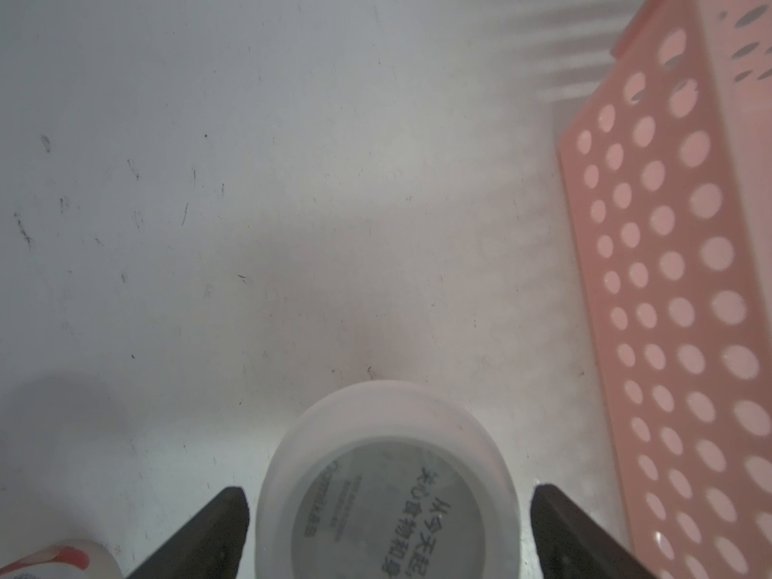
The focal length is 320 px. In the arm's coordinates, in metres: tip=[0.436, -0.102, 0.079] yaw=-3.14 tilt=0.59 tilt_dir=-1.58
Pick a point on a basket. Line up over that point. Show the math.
Basket: at (684, 301)
Spot straight below the gripper: (370, 435)
Offset right in the image ≈ 0.103 m
Offset up in the image ≈ 0.054 m
Image right, in the arm's axes = (cos(yaw), sin(yaw)) = (cos(-3.14), sin(-3.14)) = (-1.000, -0.002)
Image up, in the arm's axes = (-sin(yaw), cos(yaw)) = (0.002, -1.000)
Move = offset right × image right + offset up × image up = 0.103 × (-1.000, -0.002) + 0.054 × (0.002, -1.000) = (-0.103, -0.054) m
Goal = tip + move = (0.436, -0.102) + (-0.103, -0.054) = (0.333, -0.156) m
Distance to move = √((-0.103)² + (-0.054)²) = 0.116 m
Lined up to begin with (within 0.02 m)? 0.116 ≥ 0.02, so no
